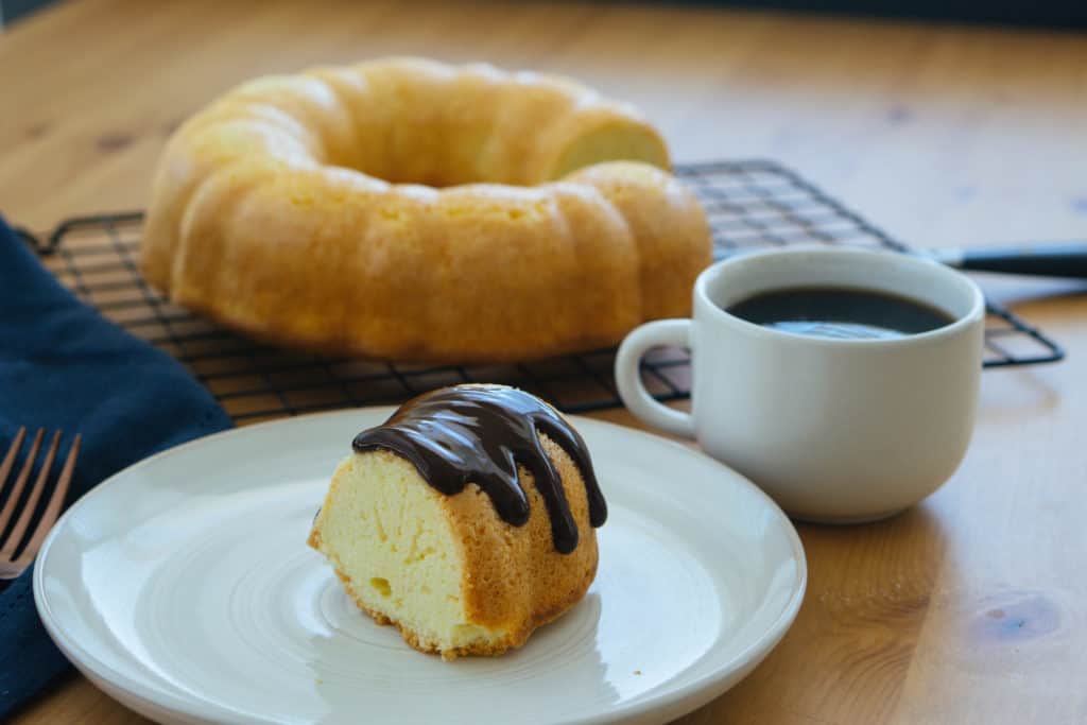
<question>Does the white coffee mug surpass 30 centimeters in width?</question>
<answer>No</answer>
<question>Find the distance between the white coffee mug and the camera. (Unit: centimeters)</question>
<answer>66.7</answer>
<question>How long is the black metal grid rack at pixel (x=373, y=381), measured along its longest visible side? (Unit: centimeters)</question>
<answer>38.1</answer>
<question>Along the viewing direction, how far away is the bundt cake at pixel (x=424, y=216)? (Unit: centimeters)</question>
<answer>77.2</answer>
